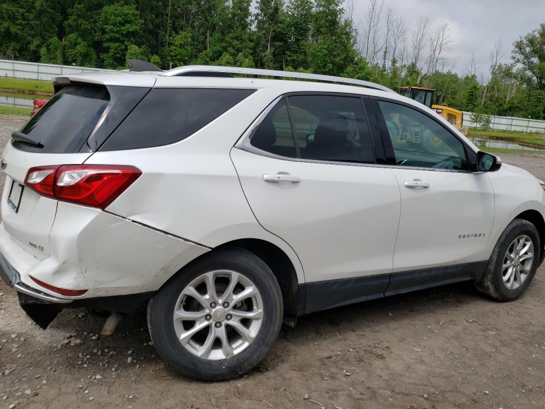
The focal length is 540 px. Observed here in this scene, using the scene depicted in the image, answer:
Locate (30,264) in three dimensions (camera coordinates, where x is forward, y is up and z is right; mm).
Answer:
(3010, -335, -1343)

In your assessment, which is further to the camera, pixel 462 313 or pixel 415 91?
pixel 415 91

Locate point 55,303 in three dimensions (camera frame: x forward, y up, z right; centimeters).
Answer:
(288, -52, -115)

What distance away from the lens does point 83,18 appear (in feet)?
257

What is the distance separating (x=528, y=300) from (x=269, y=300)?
10.3 ft

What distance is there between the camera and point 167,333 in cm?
311

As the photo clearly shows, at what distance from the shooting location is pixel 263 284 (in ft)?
10.9

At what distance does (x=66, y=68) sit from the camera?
4874cm

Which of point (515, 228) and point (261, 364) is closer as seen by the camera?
point (261, 364)

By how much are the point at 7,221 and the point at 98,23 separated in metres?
81.2

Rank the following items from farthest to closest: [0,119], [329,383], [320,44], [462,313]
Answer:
1. [320,44]
2. [0,119]
3. [462,313]
4. [329,383]

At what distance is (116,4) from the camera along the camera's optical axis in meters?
77.2

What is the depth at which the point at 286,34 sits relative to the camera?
233 feet

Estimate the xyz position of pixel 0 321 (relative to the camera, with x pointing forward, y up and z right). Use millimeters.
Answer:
(3894, -843, -1954)

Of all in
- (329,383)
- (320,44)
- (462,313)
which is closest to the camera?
(329,383)

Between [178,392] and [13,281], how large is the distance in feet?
3.68

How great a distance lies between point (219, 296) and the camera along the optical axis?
3244mm

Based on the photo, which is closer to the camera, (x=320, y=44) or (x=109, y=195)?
(x=109, y=195)

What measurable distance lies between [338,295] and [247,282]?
812 millimetres

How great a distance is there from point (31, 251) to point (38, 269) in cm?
19

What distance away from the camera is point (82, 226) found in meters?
2.81

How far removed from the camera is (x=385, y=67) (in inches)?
2394

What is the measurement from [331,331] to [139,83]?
7.57ft
